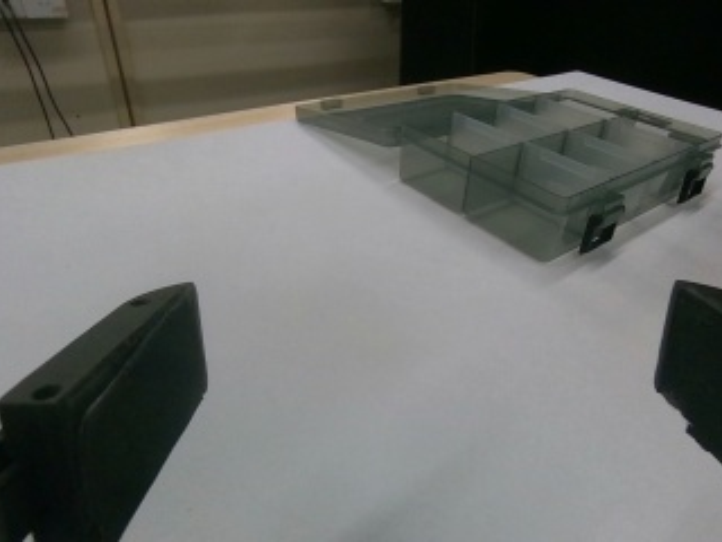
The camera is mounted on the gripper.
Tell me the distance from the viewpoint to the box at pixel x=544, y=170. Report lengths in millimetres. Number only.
295
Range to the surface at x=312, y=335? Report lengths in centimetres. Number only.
21.3
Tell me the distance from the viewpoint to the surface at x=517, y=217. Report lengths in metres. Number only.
0.267
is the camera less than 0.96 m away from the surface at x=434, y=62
No
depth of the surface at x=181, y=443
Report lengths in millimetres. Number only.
168
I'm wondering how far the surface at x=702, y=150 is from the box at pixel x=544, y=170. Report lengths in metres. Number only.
0.118
